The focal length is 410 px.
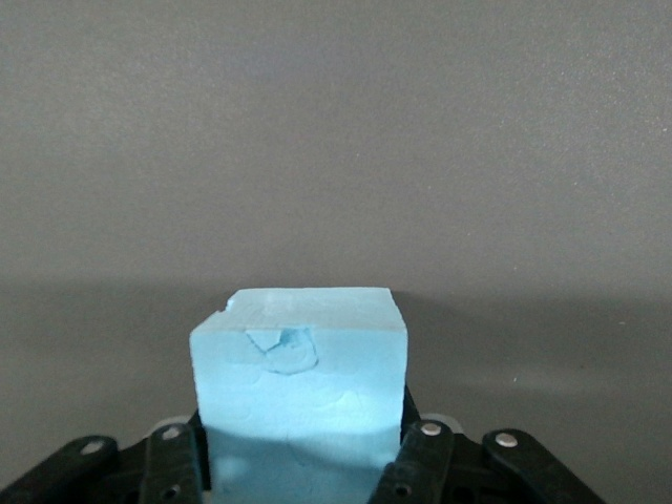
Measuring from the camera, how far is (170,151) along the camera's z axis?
18.0 centimetres

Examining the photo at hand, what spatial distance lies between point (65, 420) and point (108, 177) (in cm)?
12.0

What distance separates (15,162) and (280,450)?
17.5 centimetres

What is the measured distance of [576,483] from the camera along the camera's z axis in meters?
0.092

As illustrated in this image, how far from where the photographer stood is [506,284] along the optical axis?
0.594 feet

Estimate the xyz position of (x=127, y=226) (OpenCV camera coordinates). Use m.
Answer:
(-0.097, -0.014, 0.185)

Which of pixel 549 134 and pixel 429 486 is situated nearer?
pixel 429 486

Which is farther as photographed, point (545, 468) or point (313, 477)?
point (313, 477)

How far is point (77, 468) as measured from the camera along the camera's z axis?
99mm

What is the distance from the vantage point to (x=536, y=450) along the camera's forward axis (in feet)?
0.339

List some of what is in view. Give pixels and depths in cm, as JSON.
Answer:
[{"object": "blue block", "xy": [300, 378], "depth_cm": 11.7}]

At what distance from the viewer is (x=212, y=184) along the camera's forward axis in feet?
0.593

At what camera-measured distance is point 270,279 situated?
7.30 inches

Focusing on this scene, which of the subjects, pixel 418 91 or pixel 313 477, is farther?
pixel 418 91

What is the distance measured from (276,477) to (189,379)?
8.7 centimetres

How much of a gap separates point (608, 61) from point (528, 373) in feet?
0.454

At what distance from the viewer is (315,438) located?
120 millimetres

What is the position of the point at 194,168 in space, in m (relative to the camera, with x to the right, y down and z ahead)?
(-0.064, -0.039, 0.180)
